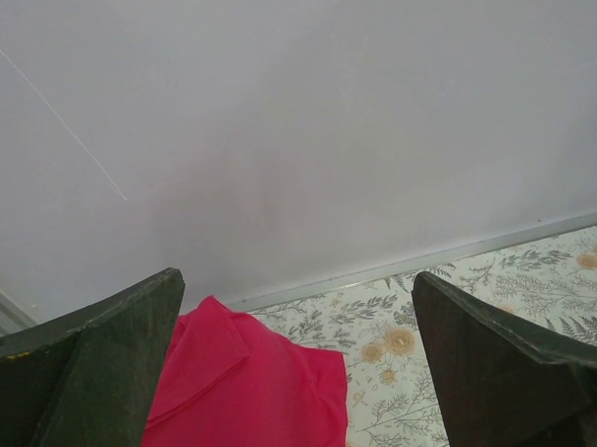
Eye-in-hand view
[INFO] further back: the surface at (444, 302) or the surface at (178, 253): The surface at (178, 253).
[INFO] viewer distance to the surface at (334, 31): 37.5 centimeters.
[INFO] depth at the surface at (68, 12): 32.5 centimeters.
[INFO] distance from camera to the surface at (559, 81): 46.1 centimeters.
